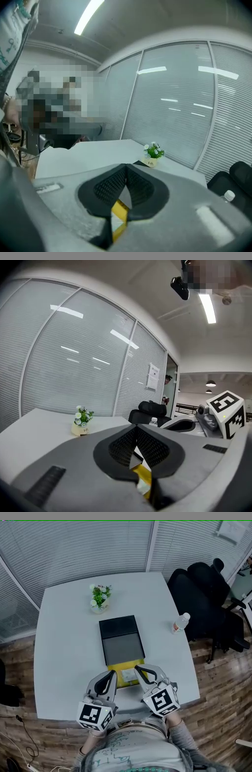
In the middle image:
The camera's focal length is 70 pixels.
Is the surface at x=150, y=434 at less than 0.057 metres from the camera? No
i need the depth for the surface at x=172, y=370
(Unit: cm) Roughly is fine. 214
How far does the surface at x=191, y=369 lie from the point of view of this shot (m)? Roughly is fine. 1.84
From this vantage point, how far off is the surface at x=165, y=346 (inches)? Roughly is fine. 62
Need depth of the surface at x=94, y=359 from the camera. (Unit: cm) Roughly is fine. 81
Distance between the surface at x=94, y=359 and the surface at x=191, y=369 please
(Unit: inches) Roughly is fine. 107
